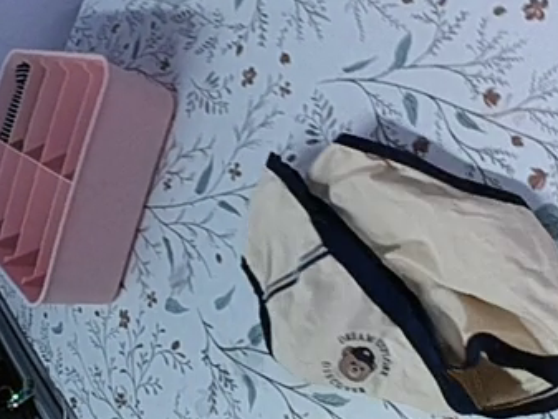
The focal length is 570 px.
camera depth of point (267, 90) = 17 inches.
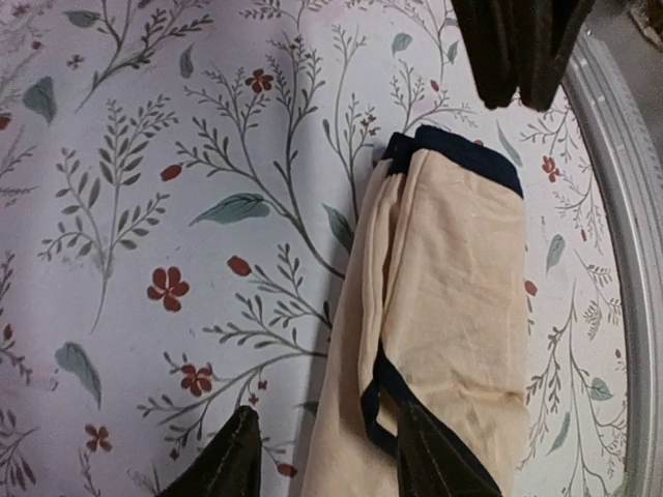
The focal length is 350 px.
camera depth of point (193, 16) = 6 inches.
